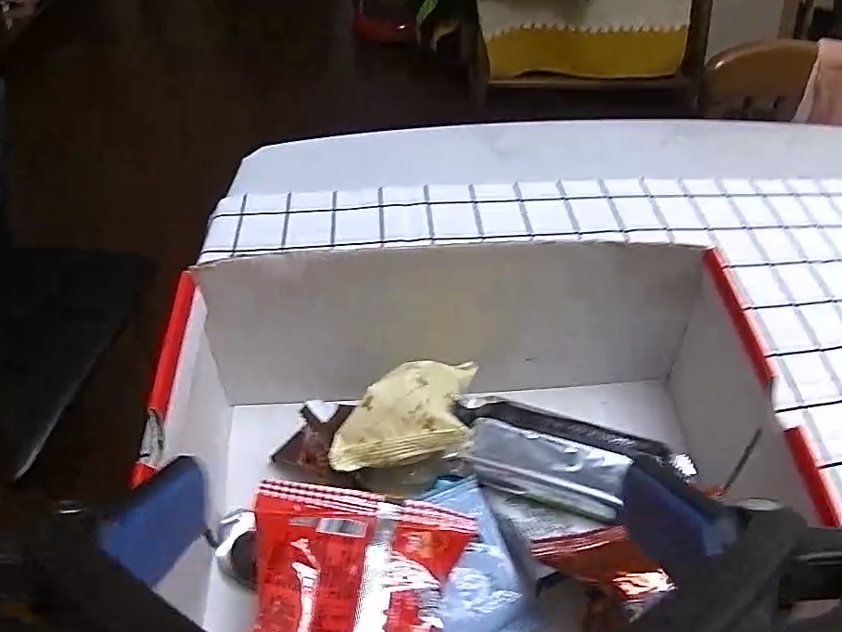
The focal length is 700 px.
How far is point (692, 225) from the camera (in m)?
0.53
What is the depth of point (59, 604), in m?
0.07
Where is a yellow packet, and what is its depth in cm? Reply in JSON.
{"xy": [403, 419], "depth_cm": 32.2}
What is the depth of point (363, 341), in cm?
37.3
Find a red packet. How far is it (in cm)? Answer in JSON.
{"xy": [352, 570], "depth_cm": 25.7}
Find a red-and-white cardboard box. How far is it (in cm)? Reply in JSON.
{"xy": [641, 339], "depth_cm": 38.1}
